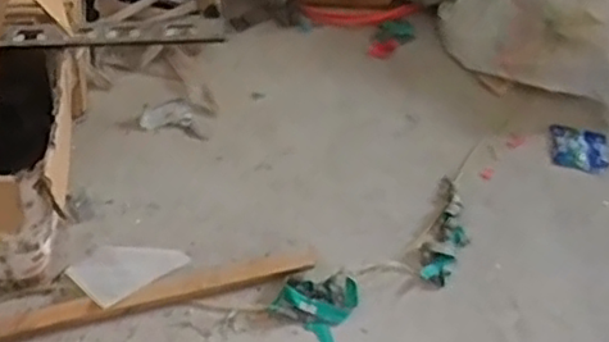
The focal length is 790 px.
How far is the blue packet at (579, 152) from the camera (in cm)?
176.3
